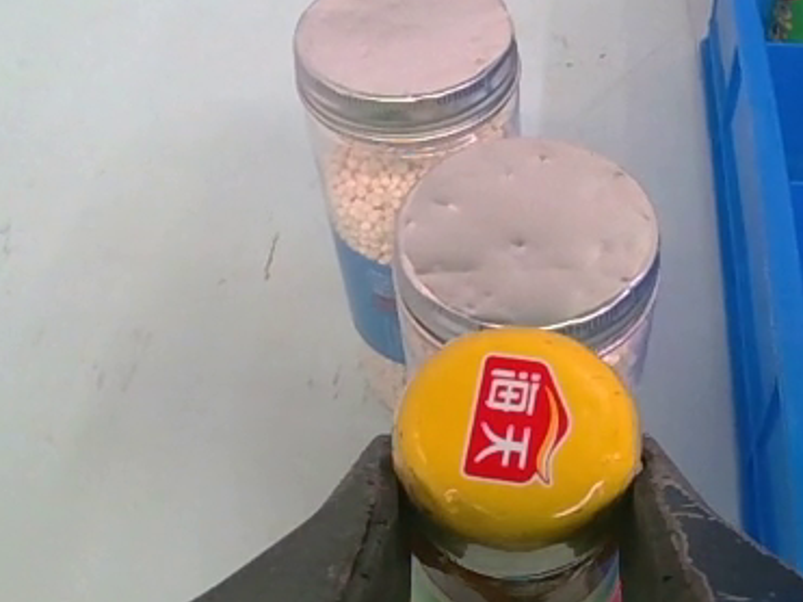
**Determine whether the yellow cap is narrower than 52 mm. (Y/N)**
Y

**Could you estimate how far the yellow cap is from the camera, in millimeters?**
119

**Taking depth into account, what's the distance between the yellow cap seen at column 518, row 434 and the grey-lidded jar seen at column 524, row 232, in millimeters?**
85

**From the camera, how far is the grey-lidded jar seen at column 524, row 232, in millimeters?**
197

